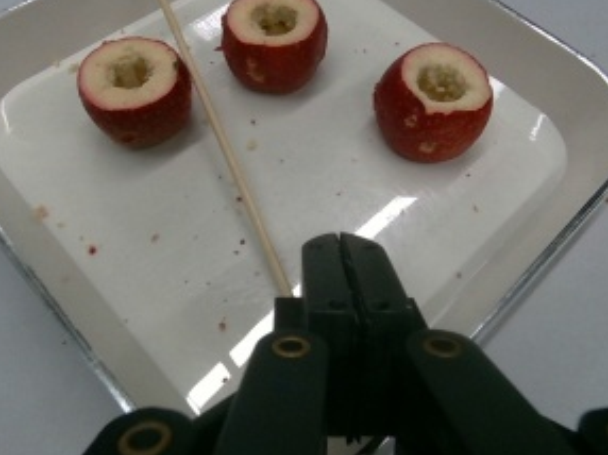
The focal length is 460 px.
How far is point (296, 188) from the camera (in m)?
0.127
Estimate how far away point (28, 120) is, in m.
0.134
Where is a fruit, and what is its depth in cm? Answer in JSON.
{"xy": [430, 92], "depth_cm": 12.2}
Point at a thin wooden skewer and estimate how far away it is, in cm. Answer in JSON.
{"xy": [277, 273], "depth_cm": 11.5}
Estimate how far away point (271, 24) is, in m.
0.135
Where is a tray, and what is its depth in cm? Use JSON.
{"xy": [117, 224], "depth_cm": 12.0}
